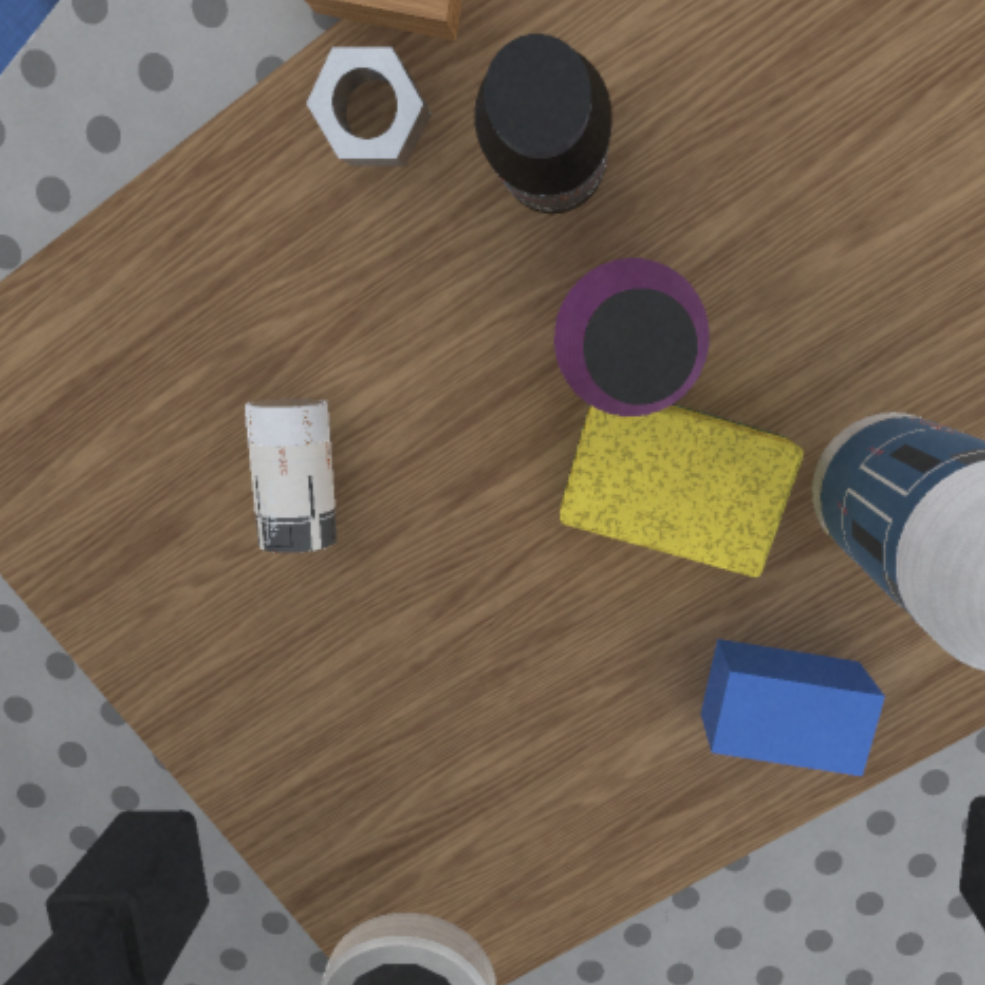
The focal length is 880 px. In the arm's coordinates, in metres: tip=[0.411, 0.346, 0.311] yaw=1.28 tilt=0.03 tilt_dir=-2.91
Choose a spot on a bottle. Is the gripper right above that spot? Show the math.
Bottle: pixel (630, 337)
Going straight down, the gripper lands at: (584, 461)
Error right in the picture: about 0.013 m
Error up in the picture: about 0.054 m
Picture right, in the arm's axes = (cos(yaw), sin(yaw)) = (cos(1.28), sin(1.28)) = (0.287, 0.958)
Picture up, in the arm's axes = (-sin(yaw), cos(yaw)) = (-0.958, 0.287)
Move = error right * picture right + error up * picture up = 0.013 * (0.287, 0.958) + 0.054 * (-0.958, 0.287) = (-0.048, 0.028) m
Goal = tip + move = (0.411, 0.346) + (-0.048, 0.028) = (0.363, 0.374) m
Length of the move = sqrt((-0.048)^2 + 0.028^2) = 0.056 m
Lined up (within 0.02 m)? 0.056 >= 0.02, so no
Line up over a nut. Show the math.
Nut: pixel (339, 91)
Going straight down, the gripper lands at: (584, 461)
Error right in the picture: about -0.092 m
Error up in the picture: about 0.141 m
Picture right, in the arm's axes = (cos(yaw), sin(yaw)) = (cos(1.28), sin(1.28)) = (0.287, 0.958)
Picture up, in the arm's axes = (-sin(yaw), cos(yaw)) = (-0.958, 0.287)
Move = error right * picture right + error up * picture up = -0.092 * (0.287, 0.958) + 0.141 * (-0.958, 0.287) = (-0.161, -0.048) m
Goal = tip + move = (0.411, 0.346) + (-0.161, -0.048) = (0.250, 0.298) m
Length of the move = sqrt((-0.161)^2 + (-0.048)^2) = 0.168 m
Already lined up (within 0.02 m)? 0.168 >= 0.02, so no
